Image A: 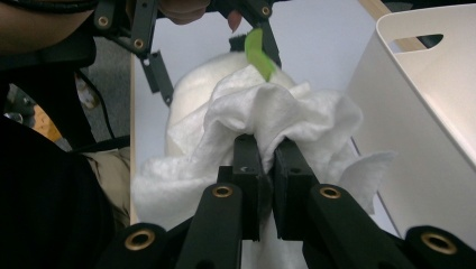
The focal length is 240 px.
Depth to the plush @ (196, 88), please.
13.7 centimetres

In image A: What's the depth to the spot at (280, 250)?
8.8 centimetres

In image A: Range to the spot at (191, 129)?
12.2 centimetres

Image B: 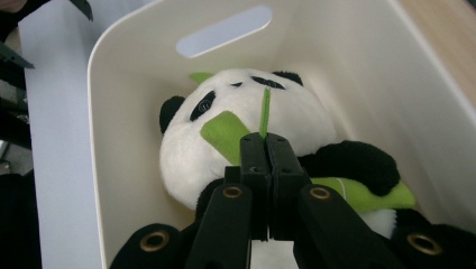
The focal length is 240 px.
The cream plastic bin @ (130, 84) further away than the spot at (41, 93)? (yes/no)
No

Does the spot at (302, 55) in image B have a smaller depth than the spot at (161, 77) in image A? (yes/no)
No

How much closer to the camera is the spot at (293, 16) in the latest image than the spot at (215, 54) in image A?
25.4 centimetres

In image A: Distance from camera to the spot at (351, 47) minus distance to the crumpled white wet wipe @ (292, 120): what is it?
37.1 centimetres

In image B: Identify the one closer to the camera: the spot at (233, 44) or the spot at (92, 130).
The spot at (92, 130)

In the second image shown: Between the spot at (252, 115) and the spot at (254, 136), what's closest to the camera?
The spot at (254, 136)

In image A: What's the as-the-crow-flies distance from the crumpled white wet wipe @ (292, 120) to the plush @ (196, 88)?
6.2 centimetres

